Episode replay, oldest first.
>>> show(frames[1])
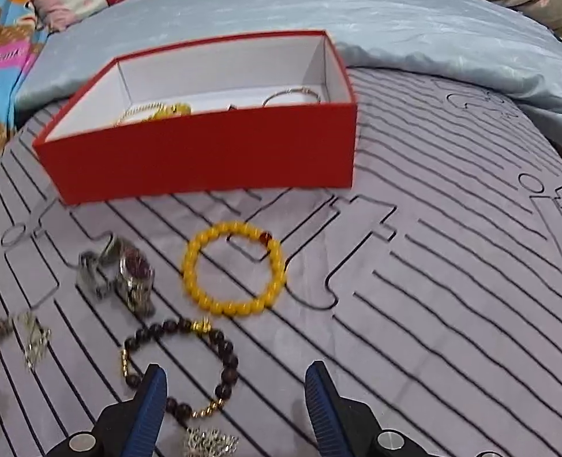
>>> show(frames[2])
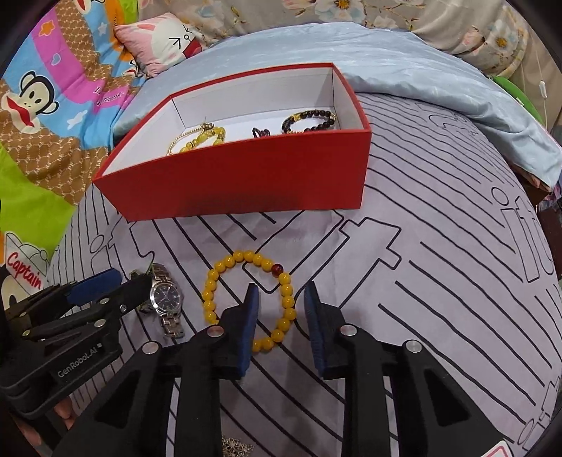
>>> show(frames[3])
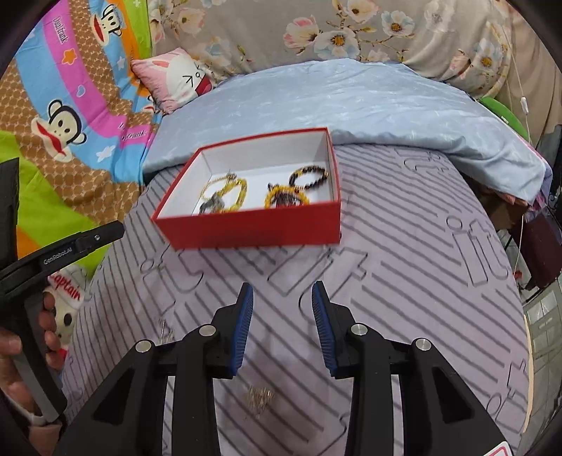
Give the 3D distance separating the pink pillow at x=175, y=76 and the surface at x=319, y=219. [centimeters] 97.0 cm.
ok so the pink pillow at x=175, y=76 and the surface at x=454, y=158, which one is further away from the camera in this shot The pink pillow at x=175, y=76.
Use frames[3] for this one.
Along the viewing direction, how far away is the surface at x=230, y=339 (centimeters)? 7.6 cm.
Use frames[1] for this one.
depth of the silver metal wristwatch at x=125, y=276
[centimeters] 18.7 cm.
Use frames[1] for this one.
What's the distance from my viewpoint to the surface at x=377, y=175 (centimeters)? 25.6 cm.
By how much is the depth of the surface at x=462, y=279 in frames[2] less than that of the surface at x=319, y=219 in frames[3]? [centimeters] 10.6 cm.
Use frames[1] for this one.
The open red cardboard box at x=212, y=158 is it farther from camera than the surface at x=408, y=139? No.
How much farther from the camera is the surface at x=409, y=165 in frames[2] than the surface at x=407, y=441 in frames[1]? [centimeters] 9.7 cm.
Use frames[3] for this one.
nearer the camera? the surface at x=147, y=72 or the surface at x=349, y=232 The surface at x=349, y=232.
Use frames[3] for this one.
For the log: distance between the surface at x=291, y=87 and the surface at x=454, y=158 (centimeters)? 56.1 cm.
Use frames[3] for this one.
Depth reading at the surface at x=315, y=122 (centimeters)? 39.0 cm.
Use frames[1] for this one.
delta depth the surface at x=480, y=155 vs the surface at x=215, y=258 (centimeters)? 6.3 cm.
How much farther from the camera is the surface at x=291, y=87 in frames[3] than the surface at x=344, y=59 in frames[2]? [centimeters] 32.6 cm.
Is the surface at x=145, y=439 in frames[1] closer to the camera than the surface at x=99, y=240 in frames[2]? Yes.
